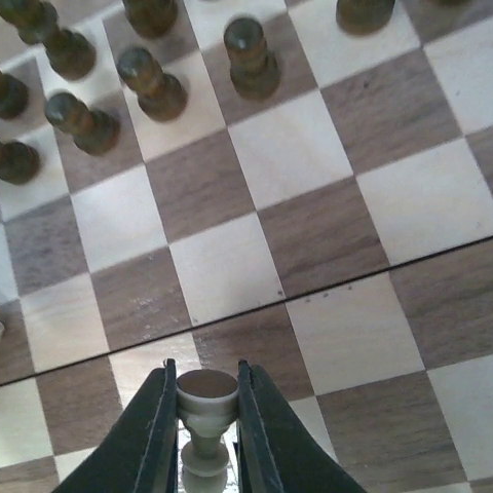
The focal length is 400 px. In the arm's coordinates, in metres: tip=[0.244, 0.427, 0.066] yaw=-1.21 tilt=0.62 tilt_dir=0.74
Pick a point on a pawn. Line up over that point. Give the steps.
Pawn: at (159, 89)
Spot straight below the gripper: (206, 387)
Error right in the image ≈ -0.018 m
Error up in the image ≈ 0.084 m
Image right, in the arm's axes = (cos(yaw), sin(yaw)) = (cos(-1.21), sin(-1.21)) = (0.353, -0.936)
Image up, in the arm's axes = (-sin(yaw), cos(yaw)) = (0.936, 0.353)
Move = error right × image right + error up × image up = -0.018 × (0.353, -0.936) + 0.084 × (0.936, 0.353) = (0.072, 0.046) m
Target = tip + move = (0.244, 0.427) + (0.072, 0.046) = (0.316, 0.473) m
Distance to move = √(0.072² + 0.046²) = 0.085 m
Lined up before the move (within 0.02 m)? 0.085 ≥ 0.02, so no
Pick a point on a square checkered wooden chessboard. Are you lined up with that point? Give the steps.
Square checkered wooden chessboard: at (292, 211)
Spot straight below the gripper: (206, 387)
Error right in the image ≈ 0.020 m
Error up in the image ≈ 0.047 m
Image right, in the arm's axes = (cos(yaw), sin(yaw)) = (cos(-1.21), sin(-1.21)) = (0.353, -0.936)
Image up, in the arm's axes = (-sin(yaw), cos(yaw)) = (0.936, 0.353)
Move = error right × image right + error up × image up = 0.020 × (0.353, -0.936) + 0.047 × (0.936, 0.353) = (0.051, -0.002) m
Target = tip + move = (0.244, 0.427) + (0.051, -0.002) = (0.295, 0.425) m
Distance to move = √(0.051² + (-0.002)²) = 0.051 m
Lined up (within 0.02 m)? 0.051 ≥ 0.02, so no
